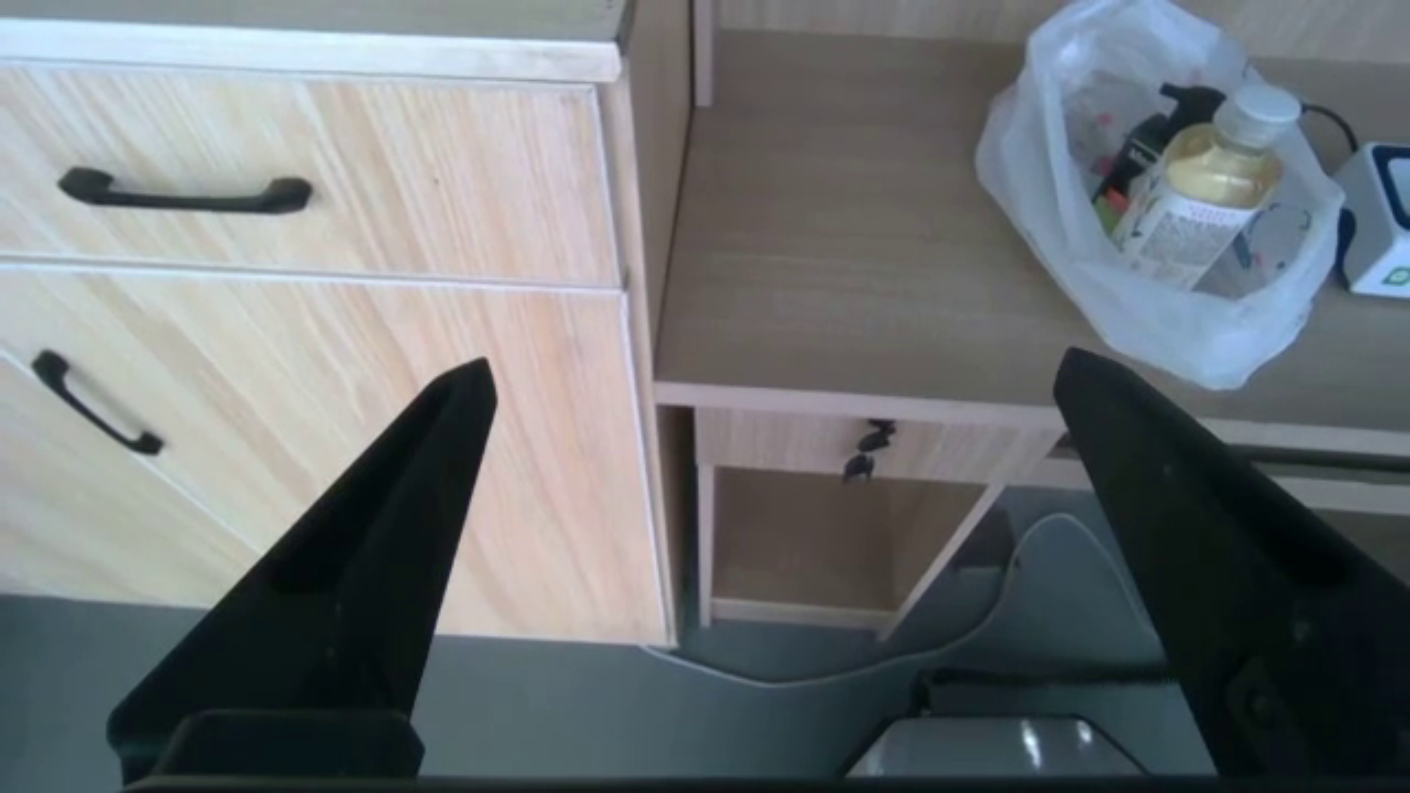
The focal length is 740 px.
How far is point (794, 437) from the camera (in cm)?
58.4
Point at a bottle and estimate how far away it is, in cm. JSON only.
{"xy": [1206, 188], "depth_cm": 45.0}
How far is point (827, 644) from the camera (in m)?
1.121
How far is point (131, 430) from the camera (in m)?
0.613
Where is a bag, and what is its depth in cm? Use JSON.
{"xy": [1113, 47], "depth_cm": 61.5}
